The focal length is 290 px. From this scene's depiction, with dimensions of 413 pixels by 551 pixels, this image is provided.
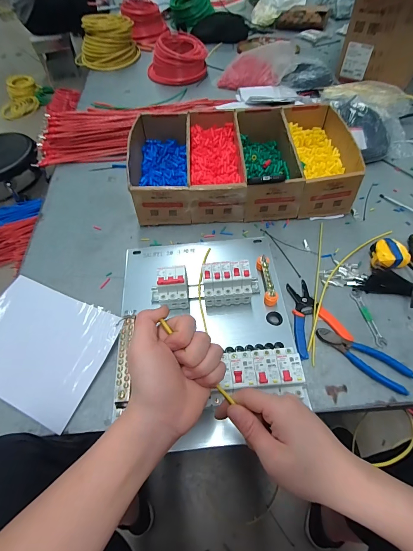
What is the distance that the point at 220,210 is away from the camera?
678mm

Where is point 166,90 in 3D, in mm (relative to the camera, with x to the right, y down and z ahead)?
(-164, -755, 1172)

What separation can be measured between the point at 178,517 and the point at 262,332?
579 millimetres

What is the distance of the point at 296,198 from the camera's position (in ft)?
2.15

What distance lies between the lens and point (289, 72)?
3.433 ft

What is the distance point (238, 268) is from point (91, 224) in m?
0.42

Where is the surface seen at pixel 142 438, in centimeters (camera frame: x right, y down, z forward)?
(-5.7, 14.5, 25.6)

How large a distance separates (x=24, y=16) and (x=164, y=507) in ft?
9.54

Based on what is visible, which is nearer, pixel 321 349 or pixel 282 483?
pixel 282 483

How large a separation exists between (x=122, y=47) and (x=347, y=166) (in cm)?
118.8

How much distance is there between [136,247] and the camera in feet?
2.20

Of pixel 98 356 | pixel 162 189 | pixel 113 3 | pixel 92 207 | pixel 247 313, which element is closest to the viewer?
pixel 98 356

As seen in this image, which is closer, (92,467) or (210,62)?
(92,467)

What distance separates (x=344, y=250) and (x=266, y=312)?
0.825 feet

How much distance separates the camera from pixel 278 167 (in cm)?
74.6

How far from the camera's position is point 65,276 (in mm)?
630

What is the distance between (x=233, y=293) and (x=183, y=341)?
0.833ft

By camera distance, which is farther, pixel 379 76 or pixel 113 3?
pixel 113 3

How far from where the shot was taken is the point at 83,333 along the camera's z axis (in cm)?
52.2

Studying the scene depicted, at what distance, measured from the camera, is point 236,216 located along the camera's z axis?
695mm

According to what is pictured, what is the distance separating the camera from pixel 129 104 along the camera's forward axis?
1.10 m

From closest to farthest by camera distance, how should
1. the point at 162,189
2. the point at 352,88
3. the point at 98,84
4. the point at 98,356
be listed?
1. the point at 98,356
2. the point at 162,189
3. the point at 352,88
4. the point at 98,84

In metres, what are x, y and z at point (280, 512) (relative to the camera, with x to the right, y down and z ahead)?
(0.191, 0.609, 0.738)
